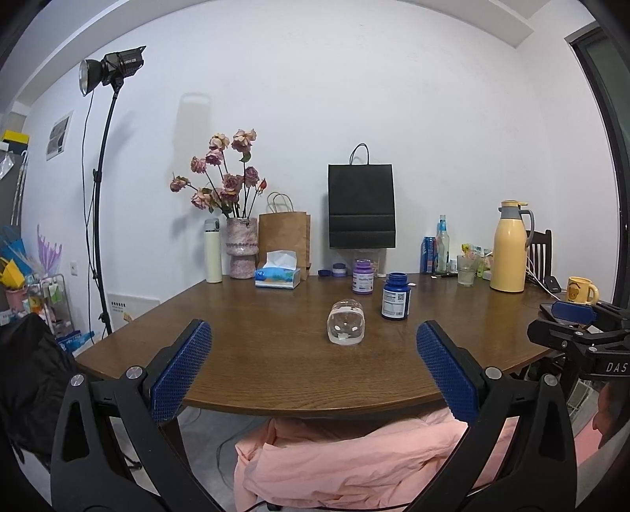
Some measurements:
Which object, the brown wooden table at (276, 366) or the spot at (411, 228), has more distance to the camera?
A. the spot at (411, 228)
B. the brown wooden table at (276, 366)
A. the spot at (411, 228)
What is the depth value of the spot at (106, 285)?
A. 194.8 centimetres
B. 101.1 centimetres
B. 101.1 centimetres
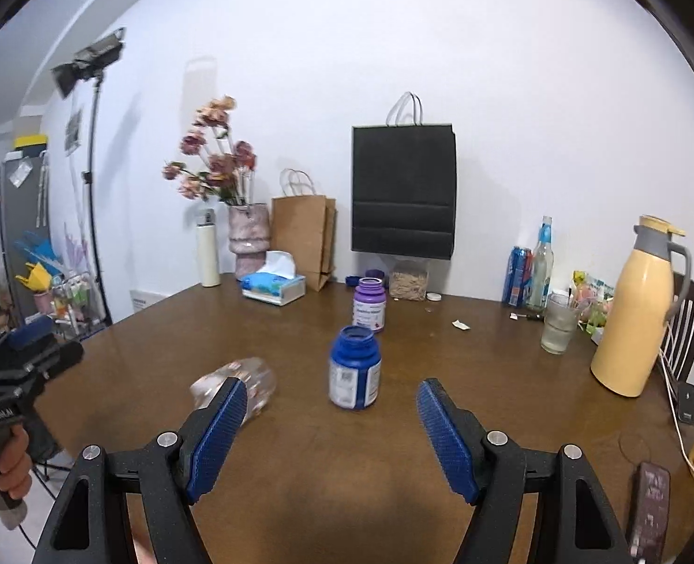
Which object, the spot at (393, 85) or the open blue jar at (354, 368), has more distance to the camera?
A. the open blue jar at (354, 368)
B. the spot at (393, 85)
B. the spot at (393, 85)
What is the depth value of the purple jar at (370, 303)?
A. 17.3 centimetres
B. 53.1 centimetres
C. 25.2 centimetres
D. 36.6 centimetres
B. 53.1 centimetres
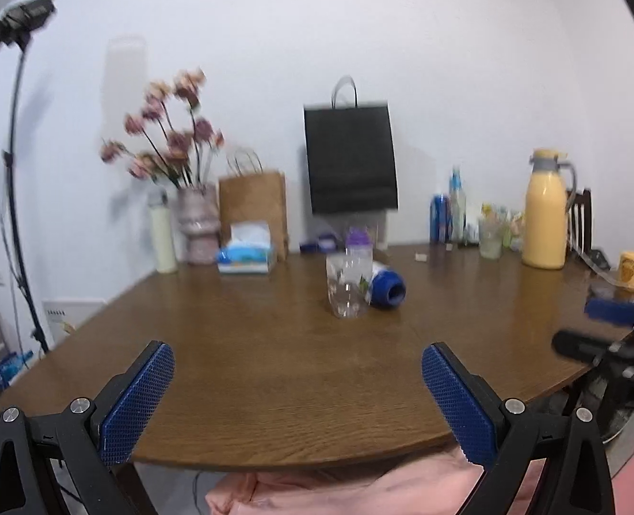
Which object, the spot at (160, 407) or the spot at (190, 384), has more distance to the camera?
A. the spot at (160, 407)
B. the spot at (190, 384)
B. the spot at (190, 384)
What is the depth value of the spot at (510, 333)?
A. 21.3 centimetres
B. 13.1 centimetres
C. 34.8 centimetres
C. 34.8 centimetres
